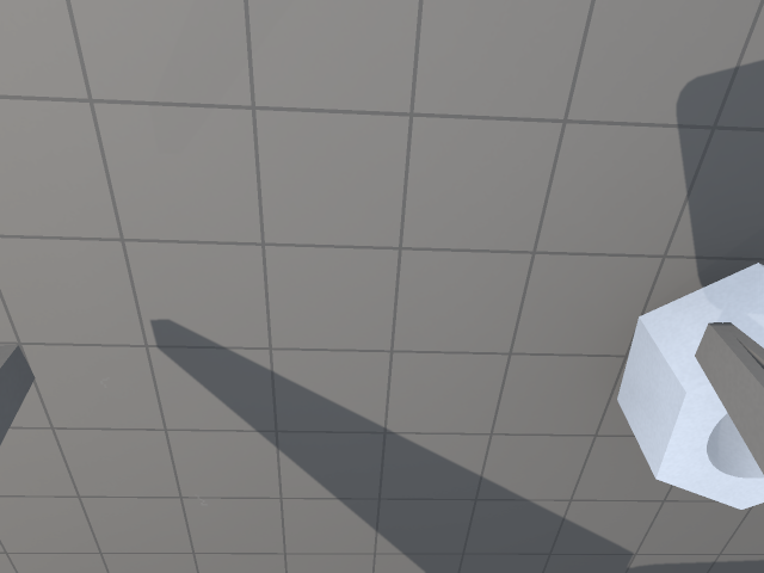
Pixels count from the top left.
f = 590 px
Quick one: lateral offset from the jaws to the nut at 685,396, in millimeters? Roughly is fine. Write numbers in words.
Answer:
Fifty-two millimetres right
How far past the fingertips, in the pointing direction, is the spot at 460,63, in millimeters? Roughly is fine. Write numbers in words.
Answer:
Twenty-one millimetres
How far from the tips of my gripper is the spot at 32,76, in millimeters? Roughly is fine. Write numbers in words.
Answer:
Sixty-two millimetres
How far is the spot at 592,30 from the end of the gripper fingers, in millimeters? Roughly is fine. Write numbers in words.
Answer:
Fifty-six millimetres
Should you shift left or right to be lined up with the spot at 460,63?
Answer:
Right
